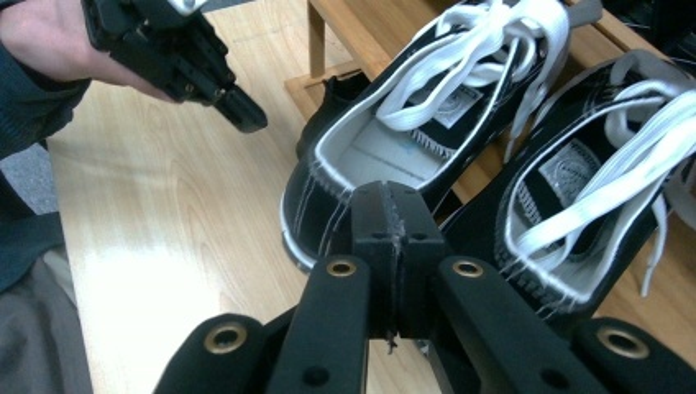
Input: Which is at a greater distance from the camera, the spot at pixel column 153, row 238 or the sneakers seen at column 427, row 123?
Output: spot at pixel column 153, row 238
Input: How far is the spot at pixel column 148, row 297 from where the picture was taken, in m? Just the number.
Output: 0.352
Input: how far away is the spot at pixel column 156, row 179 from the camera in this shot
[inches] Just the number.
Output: 16.3
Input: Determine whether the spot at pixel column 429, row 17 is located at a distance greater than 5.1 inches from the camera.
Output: Yes
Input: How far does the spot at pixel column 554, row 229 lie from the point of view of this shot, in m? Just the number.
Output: 0.149
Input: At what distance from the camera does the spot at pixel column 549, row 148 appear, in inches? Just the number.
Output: 5.6
